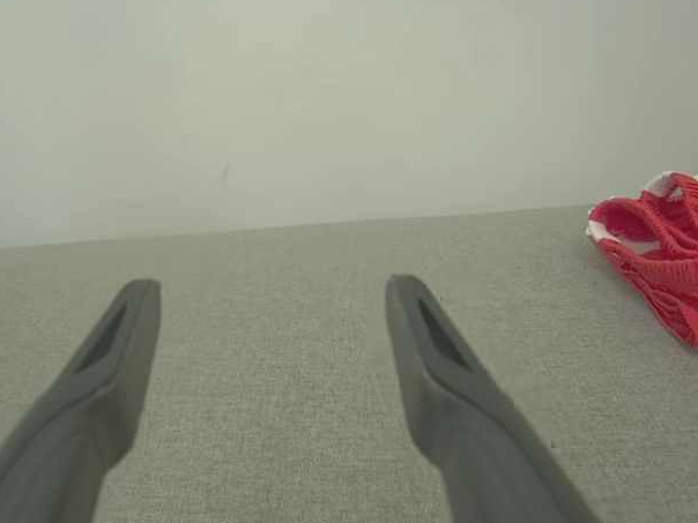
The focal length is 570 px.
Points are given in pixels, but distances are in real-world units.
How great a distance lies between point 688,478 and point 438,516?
3.81 inches

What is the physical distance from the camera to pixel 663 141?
587 mm

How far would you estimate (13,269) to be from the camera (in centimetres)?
41.2

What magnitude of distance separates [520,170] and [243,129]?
0.947ft

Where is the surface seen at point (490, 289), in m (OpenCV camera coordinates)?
(0.083, 0.017, 0.341)

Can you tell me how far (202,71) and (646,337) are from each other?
1.504 feet

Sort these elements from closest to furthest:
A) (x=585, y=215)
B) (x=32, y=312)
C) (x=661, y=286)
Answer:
(x=661, y=286) < (x=32, y=312) < (x=585, y=215)

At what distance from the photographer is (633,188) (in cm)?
60.8

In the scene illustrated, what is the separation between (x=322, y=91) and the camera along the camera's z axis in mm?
568

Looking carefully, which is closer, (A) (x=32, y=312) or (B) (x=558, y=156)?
(A) (x=32, y=312)

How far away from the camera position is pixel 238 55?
0.554 metres

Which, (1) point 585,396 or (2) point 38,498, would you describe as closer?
(2) point 38,498

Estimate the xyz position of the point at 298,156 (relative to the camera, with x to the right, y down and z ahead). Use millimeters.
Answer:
(-53, -111, 596)

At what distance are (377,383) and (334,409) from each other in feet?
0.086

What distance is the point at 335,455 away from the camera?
23.4cm

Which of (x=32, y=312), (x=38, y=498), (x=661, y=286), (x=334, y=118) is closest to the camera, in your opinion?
(x=38, y=498)

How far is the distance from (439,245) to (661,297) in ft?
0.460

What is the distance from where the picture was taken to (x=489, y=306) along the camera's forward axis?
0.325m

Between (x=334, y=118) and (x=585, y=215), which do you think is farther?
(x=334, y=118)

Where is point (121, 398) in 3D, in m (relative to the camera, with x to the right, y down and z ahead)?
(-0.035, 0.021, 0.083)

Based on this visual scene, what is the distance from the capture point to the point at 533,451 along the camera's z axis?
7.4 centimetres

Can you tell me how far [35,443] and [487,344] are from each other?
251mm

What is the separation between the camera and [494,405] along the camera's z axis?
81 mm
